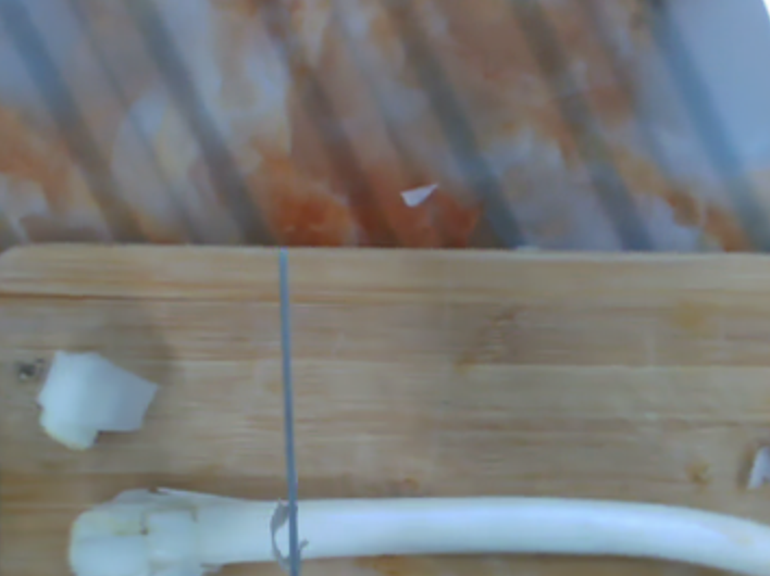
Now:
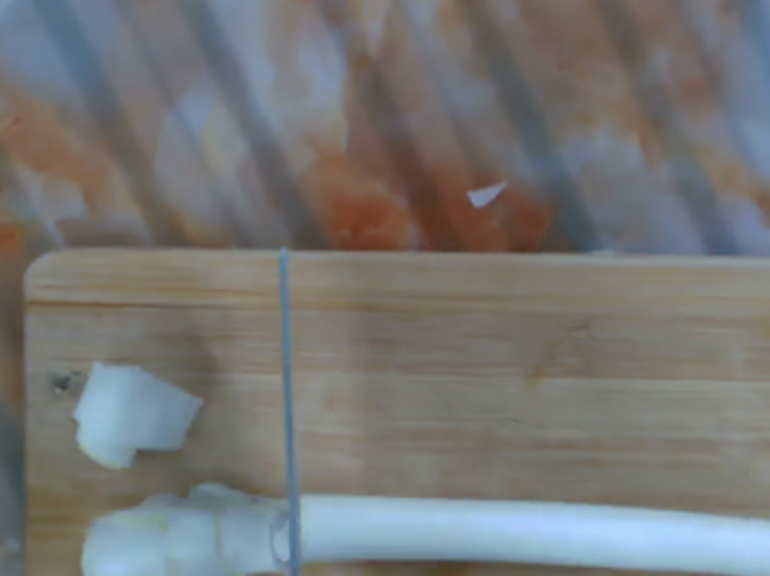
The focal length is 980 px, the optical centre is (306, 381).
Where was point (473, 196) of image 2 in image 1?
[406, 196]
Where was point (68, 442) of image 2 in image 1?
[34, 425]
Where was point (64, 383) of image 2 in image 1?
[29, 370]
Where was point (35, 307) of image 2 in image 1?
[1, 299]
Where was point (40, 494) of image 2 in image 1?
[8, 473]
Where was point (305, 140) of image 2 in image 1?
[252, 143]
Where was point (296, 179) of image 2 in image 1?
[246, 179]
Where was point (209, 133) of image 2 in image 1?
[165, 137]
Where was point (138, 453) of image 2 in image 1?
[99, 434]
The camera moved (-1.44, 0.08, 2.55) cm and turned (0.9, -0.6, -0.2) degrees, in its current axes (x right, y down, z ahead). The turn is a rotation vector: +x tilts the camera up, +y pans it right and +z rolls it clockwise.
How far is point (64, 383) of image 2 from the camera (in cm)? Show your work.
Same point in image 1: (29, 370)
Lens distortion: small
With the camera's turn undone = (29, 370) rotated by (-0.9, 0.6, 0.2) degrees = (40, 384)
Parallax in x = 40 - 64 = -24 px
Pixels from centre = 40 - 306 = -266 px
Depth = (focal length * move right - pixels from centre * move ahead) / parallax = (980 * (-1.44) - (-266) * 2.55) / (-24) = (-1411.2 - (-678.3)) / (-24) = -732.9 / (-24) = 30.5 cm
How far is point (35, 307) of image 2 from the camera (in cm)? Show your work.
Same point in image 1: (1, 299)
Lens distortion: small
With the camera's turn undone = (1, 299) rotated by (-0.9, 0.6, 0.2) degrees = (13, 314)
Parallax in x = 13 - 35 = -22 px
Pixels from centre = 13 - 306 = -293 px
Depth = (focal length * move right - pixels from centre * move ahead) / parallax = (980 * (-1.44) - (-293) * 2.55) / (-22) = (-1411.2 - (-747.15)) / (-22) = -664.05 / (-22) = 30.2 cm
